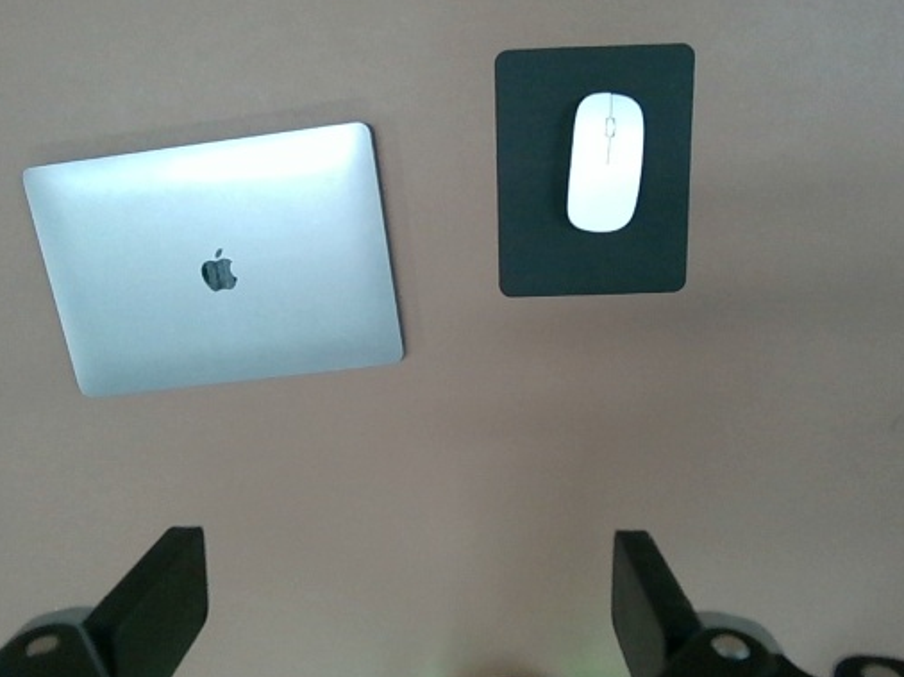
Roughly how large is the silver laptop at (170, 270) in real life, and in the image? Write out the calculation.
Physical size ≈ 30.7 cm
Edges: (53, 287), (387, 241)
Size in pixels = sqrt((387 - 53)^2 + (287 - 241)^2) = 337 px
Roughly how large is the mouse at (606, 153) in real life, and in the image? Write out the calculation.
Physical size ≈ 11.3 cm
Edges: (600, 233), (612, 94)
Size in pixels = sqrt((612 - 600)^2 + (233 - 94)^2) = 140 px
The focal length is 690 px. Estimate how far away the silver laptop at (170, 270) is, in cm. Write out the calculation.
Depth = focal length * physical size / size in pixels = 690 * 30.7 / 337 = 62.9 cm
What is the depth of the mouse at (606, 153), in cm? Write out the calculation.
Depth = focal length * physical size / size in pixels = 690 * 11.3 / 140 = 55.7 cm
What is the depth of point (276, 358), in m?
0.629
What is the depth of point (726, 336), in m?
0.625
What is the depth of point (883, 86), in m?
0.572
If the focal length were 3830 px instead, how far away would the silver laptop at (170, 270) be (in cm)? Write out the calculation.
Depth = focal length * physical size / size in pixels = 3830 * 30.7 / 337 = 348.9 cm
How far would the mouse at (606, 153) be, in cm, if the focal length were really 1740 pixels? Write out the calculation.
Depth = focal length * physical size / size in pixels = 1740 * 11.3 / 140 = 140.4 cm
